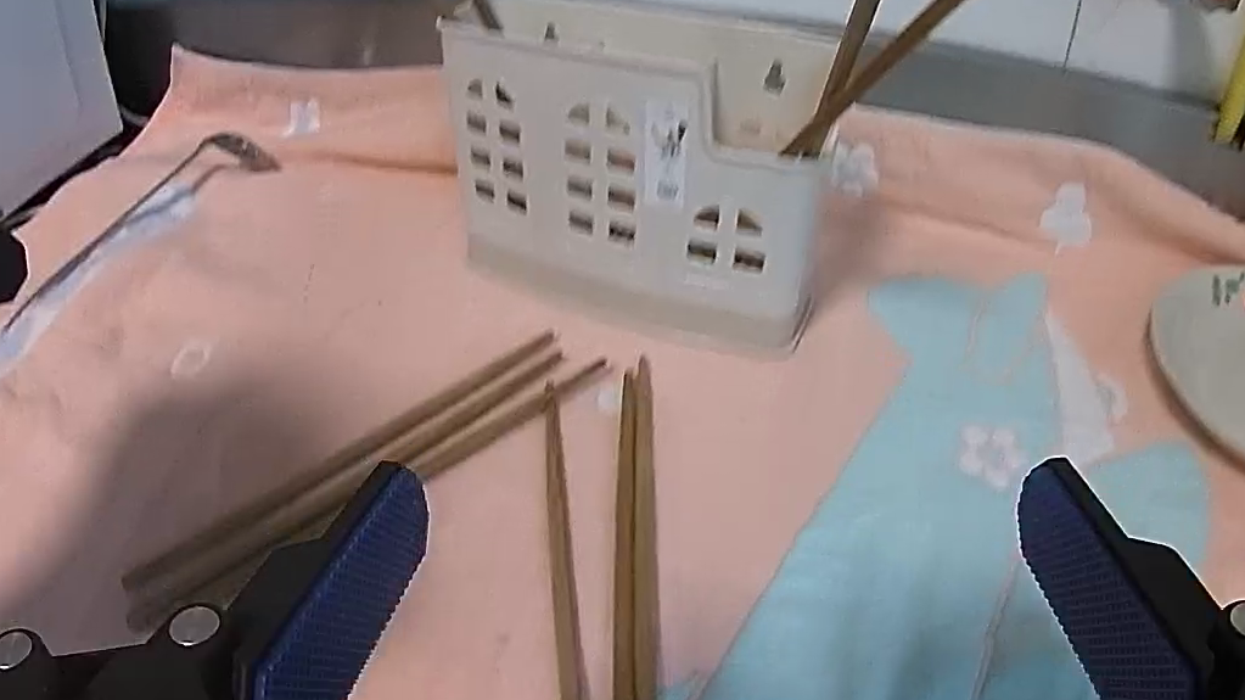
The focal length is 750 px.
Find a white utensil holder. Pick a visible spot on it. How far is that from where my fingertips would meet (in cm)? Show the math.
Where the fingertips would meet: pixel (723, 466), depth ≈ 12.9 cm
White utensil holder: pixel (628, 182), depth ≈ 33.3 cm
Forward = object depth - fingertip depth = 33.3 - 12.9 = 20.4 cm
Right of the fingertips ≈ -4.1 cm
Down from the fingertips ≈ -7.1 cm
Straight-line distance = sqrt(forward^2 + right^2 + down^2) = sqrt(20.4^2 + (-4.1)^2 + (-7.1)^2) = 22.0 cm
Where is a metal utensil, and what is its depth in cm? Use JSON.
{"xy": [248, 154], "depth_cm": 45.6}
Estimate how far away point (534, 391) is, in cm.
33.5
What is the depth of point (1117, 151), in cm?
42.3
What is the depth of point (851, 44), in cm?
25.3
